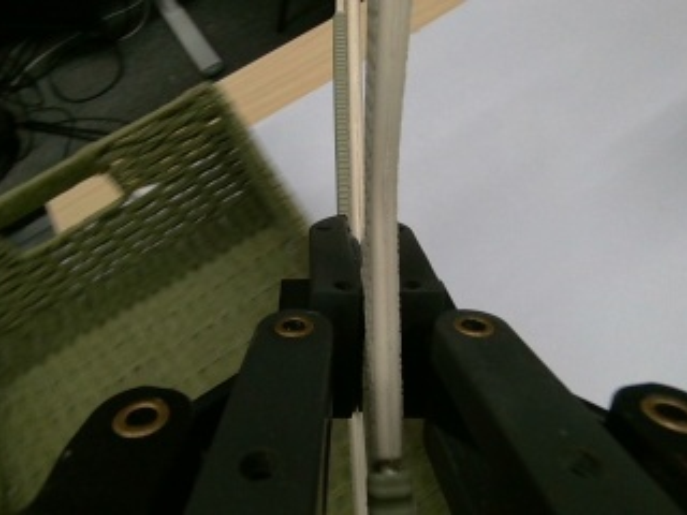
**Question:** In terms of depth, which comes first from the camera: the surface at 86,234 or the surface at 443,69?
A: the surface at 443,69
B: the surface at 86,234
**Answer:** B: the surface at 86,234

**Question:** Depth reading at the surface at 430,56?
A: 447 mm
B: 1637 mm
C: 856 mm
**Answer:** A: 447 mm

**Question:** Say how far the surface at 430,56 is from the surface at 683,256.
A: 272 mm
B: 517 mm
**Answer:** A: 272 mm

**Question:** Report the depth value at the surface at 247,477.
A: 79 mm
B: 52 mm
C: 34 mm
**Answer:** B: 52 mm

